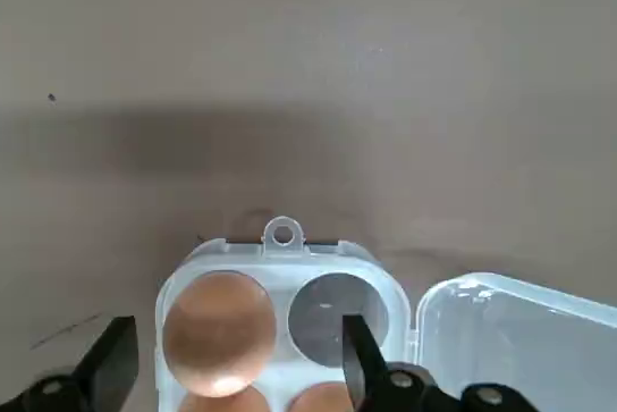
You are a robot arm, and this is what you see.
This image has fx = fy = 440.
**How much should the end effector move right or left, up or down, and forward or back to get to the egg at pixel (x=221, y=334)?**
0.8 centimeters to the left; 0.3 centimeters down; 0.1 centimeters forward

